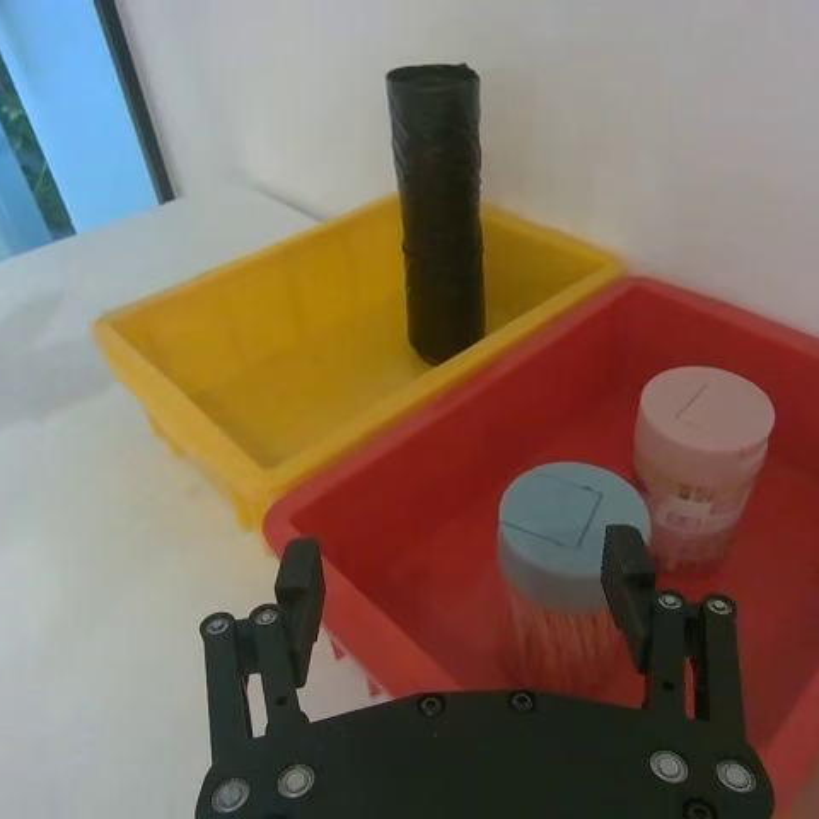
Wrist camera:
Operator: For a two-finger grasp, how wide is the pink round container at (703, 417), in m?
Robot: 0.045 metres
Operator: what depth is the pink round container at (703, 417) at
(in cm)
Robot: 25.1 centimetres
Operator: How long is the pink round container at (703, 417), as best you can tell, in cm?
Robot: 8.6 centimetres
